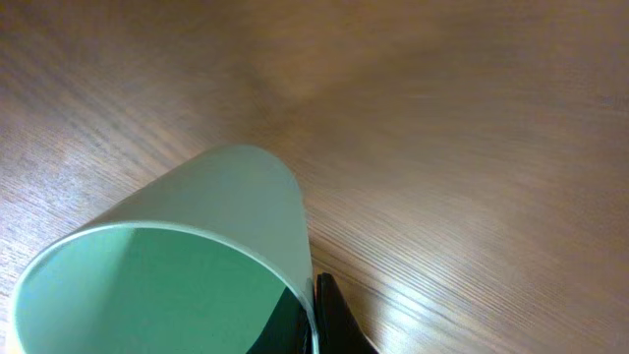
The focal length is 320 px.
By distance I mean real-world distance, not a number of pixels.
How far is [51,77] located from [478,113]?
0.216 meters

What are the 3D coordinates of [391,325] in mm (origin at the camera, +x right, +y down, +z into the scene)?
(50, 97, 209)

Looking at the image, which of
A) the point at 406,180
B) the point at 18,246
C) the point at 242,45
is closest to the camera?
the point at 242,45

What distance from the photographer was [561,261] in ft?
0.601

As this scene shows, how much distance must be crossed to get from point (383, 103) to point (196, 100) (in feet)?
0.310

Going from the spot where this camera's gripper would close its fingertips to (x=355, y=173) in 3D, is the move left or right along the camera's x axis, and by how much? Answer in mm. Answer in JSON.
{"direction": "right", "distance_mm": 22}

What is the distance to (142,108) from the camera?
165mm

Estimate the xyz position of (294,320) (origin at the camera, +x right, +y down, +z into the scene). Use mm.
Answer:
(-4, 29, 66)

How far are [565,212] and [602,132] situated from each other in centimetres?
4.5

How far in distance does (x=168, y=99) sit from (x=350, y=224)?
0.387 feet

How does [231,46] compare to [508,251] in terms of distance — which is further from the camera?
[508,251]

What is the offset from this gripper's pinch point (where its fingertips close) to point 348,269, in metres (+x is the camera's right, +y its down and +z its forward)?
(0.021, 0.022, 0.099)

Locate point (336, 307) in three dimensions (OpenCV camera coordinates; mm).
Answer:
(5, 29, 71)

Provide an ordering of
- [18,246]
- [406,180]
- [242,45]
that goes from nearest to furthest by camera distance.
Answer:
[242,45] < [406,180] < [18,246]

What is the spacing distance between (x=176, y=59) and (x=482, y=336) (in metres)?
0.246

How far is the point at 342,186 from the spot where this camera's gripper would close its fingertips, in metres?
0.086

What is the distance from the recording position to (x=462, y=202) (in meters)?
0.174

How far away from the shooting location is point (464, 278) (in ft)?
0.629

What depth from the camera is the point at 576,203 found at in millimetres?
170

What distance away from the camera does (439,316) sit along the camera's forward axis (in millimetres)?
204

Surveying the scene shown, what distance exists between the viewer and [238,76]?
0.156 m

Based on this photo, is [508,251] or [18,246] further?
[18,246]

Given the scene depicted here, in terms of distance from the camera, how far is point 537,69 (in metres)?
0.147

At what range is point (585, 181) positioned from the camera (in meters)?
0.165

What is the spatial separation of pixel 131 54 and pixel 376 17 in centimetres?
11.9

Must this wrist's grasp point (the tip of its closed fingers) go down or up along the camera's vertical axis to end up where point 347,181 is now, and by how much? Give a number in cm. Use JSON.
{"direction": "up", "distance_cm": 3.2}

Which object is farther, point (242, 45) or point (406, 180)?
point (406, 180)
